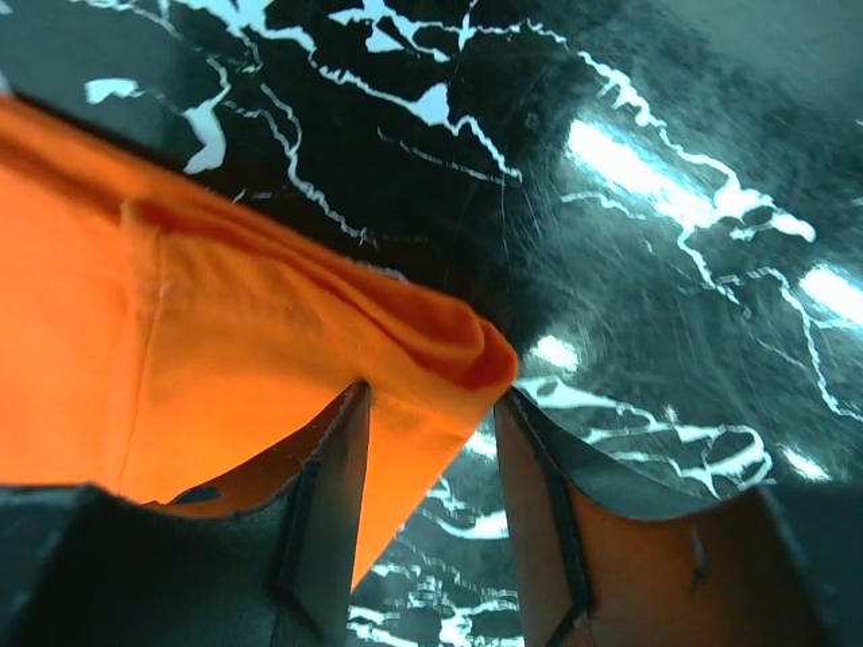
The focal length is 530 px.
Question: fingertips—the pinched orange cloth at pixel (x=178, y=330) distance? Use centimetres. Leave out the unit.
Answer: 6.9

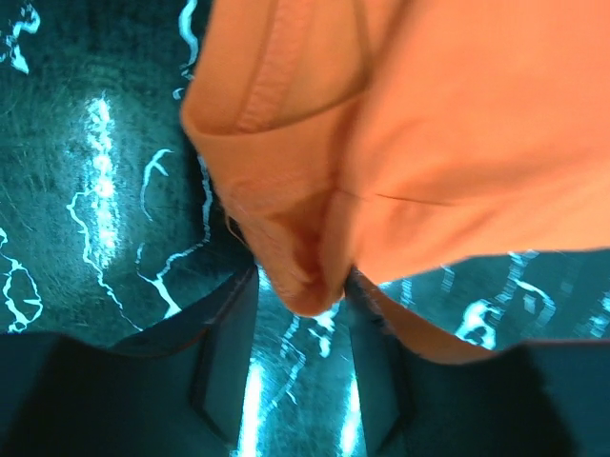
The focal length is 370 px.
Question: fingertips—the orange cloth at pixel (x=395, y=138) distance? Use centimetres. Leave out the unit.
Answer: 6.5

